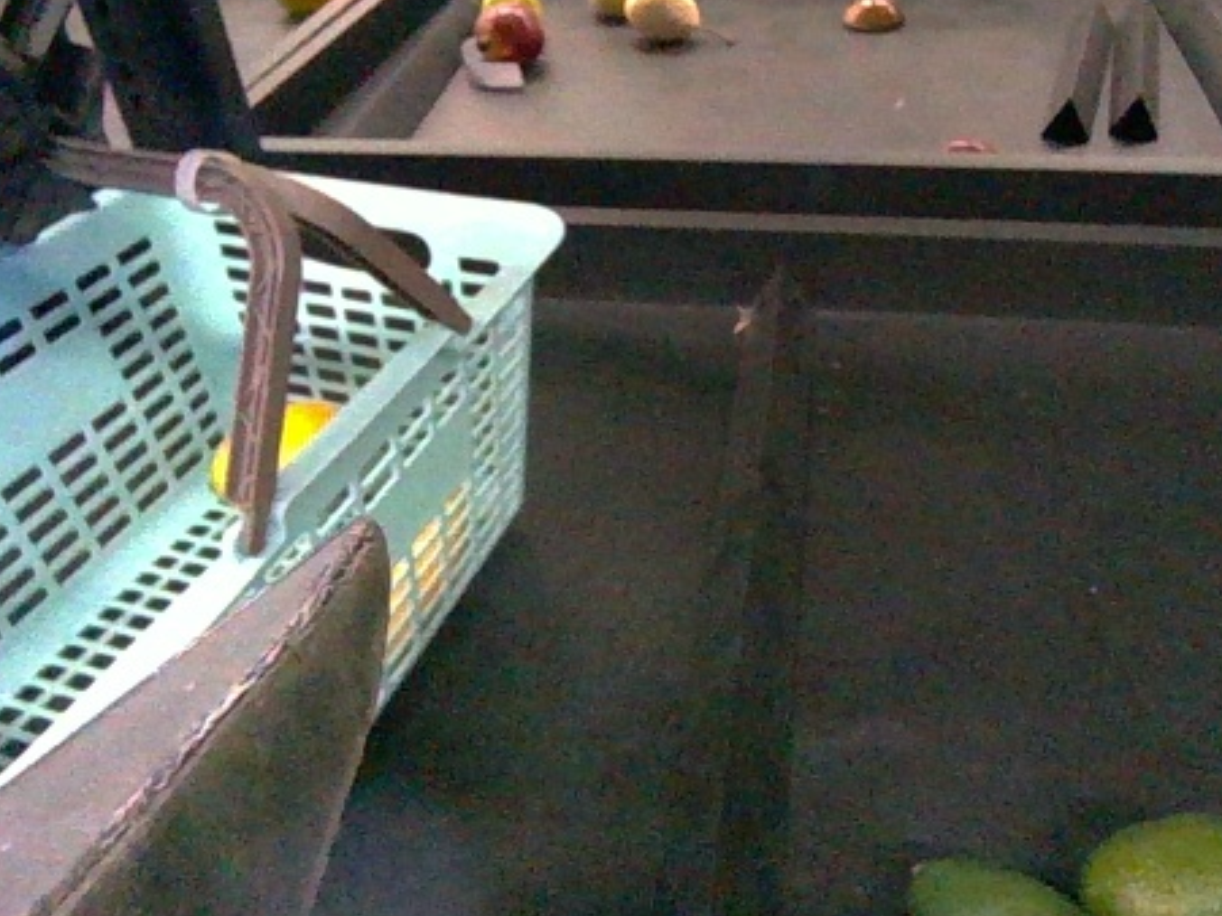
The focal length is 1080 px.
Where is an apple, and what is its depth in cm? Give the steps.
Position in the image: (510, 31)
Opposite edges: (475, 33), (543, 33)
Size in pixels = 543 - 475 = 68 px
Physical size ~ 8.5 cm
Distance = focal length * physical size / size in pixels = 1080 * 8.5 / 68 = 135.0 cm
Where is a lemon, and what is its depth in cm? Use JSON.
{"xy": [1185, 884], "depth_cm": 41.6}
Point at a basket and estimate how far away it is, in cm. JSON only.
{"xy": [58, 554], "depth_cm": 58.4}
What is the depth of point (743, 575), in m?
0.59
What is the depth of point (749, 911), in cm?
44.7
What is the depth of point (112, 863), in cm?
6.2
